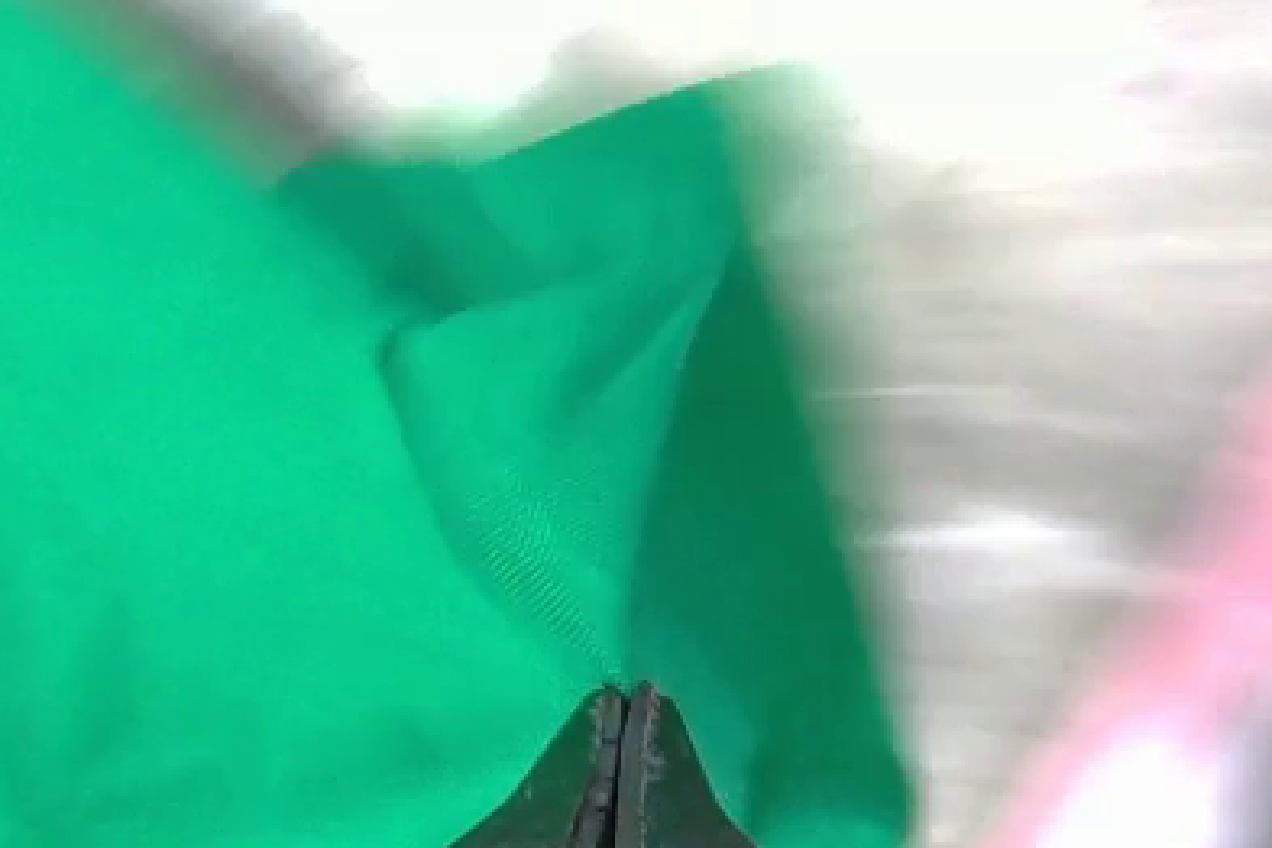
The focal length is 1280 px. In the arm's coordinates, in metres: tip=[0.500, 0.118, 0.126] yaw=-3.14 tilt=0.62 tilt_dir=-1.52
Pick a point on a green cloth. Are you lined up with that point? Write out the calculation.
Green cloth: at (134, 535)
Where the gripper would land if it went straight down: (662, 554)
Gap right in the picture: about -0.105 m
Gap up in the picture: about -0.002 m
Picture right, in the arm's axes = (cos(yaw), sin(yaw)) = (cos(-3.14), sin(-3.14)) = (-1.000, -0.002)
Picture up, in the arm's axes = (-sin(yaw), cos(yaw)) = (0.002, -1.000)
Move = gap right * picture right + gap up * picture up = -0.105 * (-1.000, -0.002) + (-0.002) * (0.002, -1.000) = (0.105, 0.002) m
Goal = tip + move = (0.500, 0.118) + (0.105, 0.002) = (0.605, 0.120) m
Length of the move = sqrt(0.105^2 + 0.002^2) = 0.105 m
Lined up (within 0.02 m)? 0.105 >= 0.02, so no
